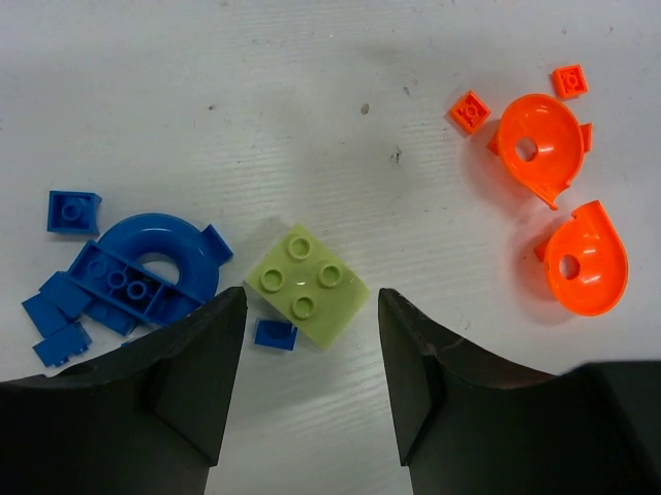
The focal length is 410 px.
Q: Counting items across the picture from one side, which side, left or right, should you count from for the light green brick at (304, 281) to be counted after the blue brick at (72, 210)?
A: left
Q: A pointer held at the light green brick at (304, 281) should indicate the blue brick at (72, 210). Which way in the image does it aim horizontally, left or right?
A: left
